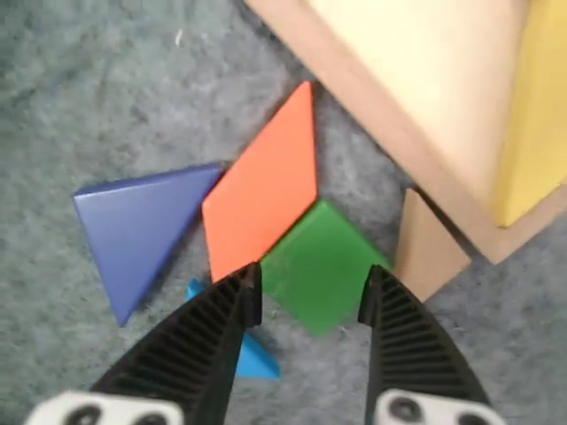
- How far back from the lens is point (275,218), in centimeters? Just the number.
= 12.6
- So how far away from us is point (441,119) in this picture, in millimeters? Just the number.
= 124
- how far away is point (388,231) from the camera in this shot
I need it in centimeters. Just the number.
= 13.8
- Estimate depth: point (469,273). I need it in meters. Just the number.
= 0.144
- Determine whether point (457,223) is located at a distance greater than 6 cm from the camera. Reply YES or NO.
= YES
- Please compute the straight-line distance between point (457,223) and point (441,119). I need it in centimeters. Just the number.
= 3.4
